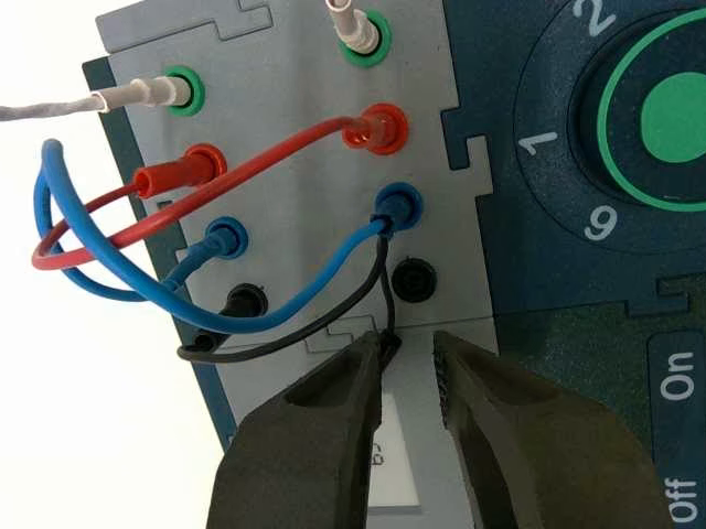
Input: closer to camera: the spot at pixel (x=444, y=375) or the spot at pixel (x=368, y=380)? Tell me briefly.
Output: Looks like the spot at pixel (x=368, y=380).
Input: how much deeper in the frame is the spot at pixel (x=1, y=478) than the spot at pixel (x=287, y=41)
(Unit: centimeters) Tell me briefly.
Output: Estimated 23.0 cm.
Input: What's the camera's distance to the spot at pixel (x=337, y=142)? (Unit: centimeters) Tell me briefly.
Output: 13.7 cm or so.
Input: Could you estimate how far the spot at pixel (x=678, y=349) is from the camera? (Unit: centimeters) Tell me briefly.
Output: Approximately 13.2 cm.
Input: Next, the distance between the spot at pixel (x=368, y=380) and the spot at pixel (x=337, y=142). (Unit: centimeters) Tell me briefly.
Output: Looks like 6.9 cm.
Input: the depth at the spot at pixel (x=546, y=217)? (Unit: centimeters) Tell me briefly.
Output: Estimated at 13.0 cm.
